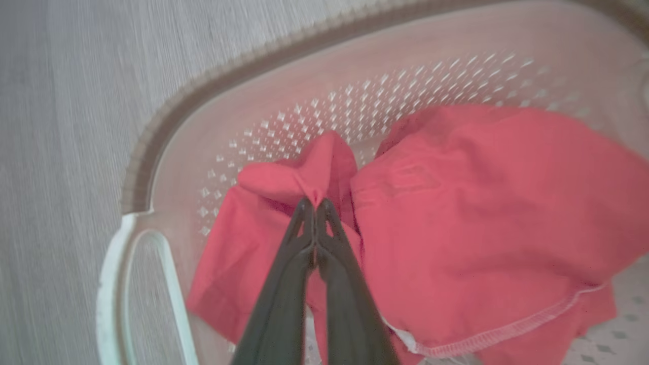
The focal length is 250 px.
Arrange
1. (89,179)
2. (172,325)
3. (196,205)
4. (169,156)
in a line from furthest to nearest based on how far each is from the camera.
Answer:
(89,179), (172,325), (196,205), (169,156)

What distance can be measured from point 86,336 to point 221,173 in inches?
12.50

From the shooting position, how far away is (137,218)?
140 mm

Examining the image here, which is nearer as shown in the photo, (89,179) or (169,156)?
(169,156)

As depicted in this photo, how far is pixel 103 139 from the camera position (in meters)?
0.330

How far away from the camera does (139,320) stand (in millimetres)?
288

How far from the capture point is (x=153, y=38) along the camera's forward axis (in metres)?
0.351

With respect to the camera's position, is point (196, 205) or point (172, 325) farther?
point (172, 325)

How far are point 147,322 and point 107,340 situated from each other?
231mm

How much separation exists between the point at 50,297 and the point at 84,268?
6.4 centimetres

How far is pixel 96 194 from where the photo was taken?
0.318 m

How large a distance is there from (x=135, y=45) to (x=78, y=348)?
1.356 feet

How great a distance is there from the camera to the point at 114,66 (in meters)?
0.347

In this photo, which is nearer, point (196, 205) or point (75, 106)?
point (196, 205)

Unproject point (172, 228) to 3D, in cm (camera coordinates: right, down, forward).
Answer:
(-9.8, 3.5, 16.1)

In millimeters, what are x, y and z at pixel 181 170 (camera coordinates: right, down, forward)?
(-94, -3, 164)

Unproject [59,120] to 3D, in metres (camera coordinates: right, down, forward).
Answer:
(-0.379, -0.079, 0.339)

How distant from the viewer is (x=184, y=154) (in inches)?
6.37

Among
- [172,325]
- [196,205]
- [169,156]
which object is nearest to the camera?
[169,156]

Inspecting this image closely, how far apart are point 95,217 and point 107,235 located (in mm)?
31

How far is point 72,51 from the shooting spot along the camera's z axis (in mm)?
356

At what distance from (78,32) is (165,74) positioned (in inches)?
7.06

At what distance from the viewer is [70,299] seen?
0.299m
